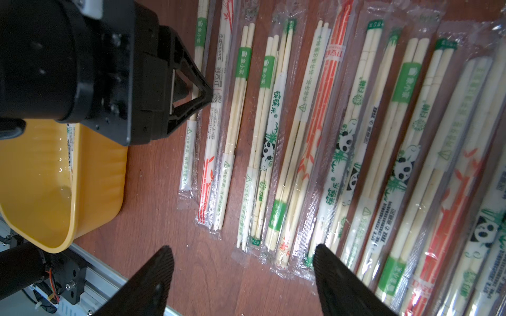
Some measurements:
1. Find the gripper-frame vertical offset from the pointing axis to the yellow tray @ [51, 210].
Move 3.4 in down.
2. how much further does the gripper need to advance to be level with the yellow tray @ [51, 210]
About 5.0 in along the axis.
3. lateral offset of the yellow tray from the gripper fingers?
Estimate: 10.8 in left.
